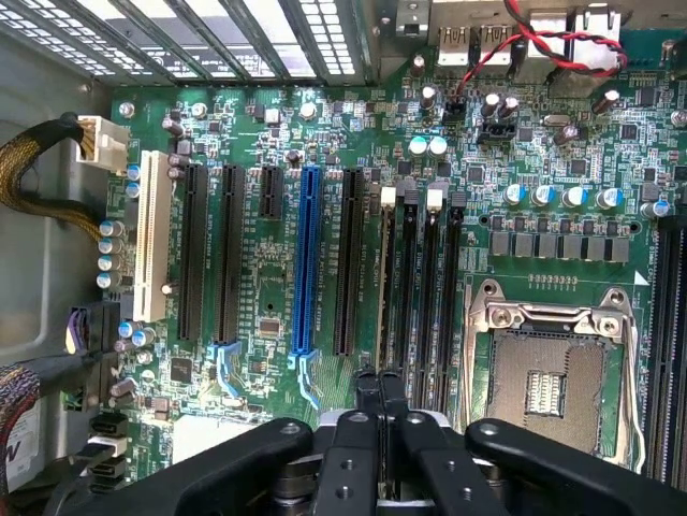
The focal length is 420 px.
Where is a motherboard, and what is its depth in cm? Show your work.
Location: (306, 237)
Opposite edges: (107, 262), (658, 250)
Size in the image = √((658 - 107)² + (262 - 250)²) = 551 px
True size ≈ 26.9 cm
Distance = focal length × true size / size in the image = 420 × 26.9 / 551 = 20.5 cm
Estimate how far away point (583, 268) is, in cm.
19.4
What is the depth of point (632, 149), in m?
0.191
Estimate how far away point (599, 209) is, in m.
0.193
